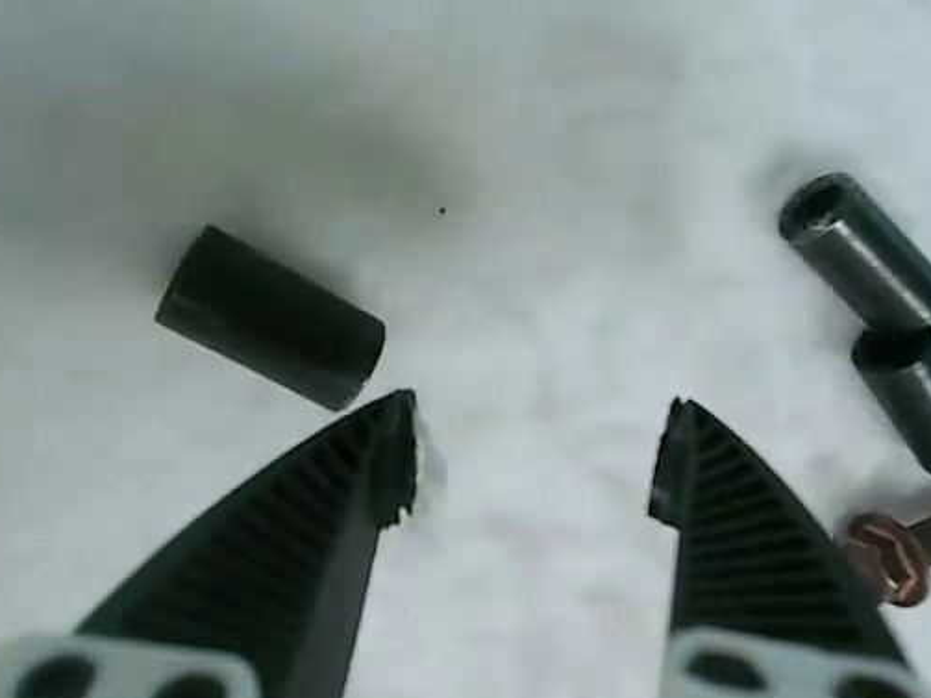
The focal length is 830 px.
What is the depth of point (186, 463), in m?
0.139
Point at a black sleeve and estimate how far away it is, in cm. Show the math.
Position in the image: (273, 319)
Edges: (176, 270), (372, 369)
Apparent size = √((372 - 176)² + (369 - 270)²) = 220 px
True size ≈ 3.3 cm
Depth = focal length · true size / apparent size = 830 · 3.3 / 220 = 12.4 cm
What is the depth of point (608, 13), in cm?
15.3
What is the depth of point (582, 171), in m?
0.156
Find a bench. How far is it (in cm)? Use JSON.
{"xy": [467, 60], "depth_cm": 14.6}
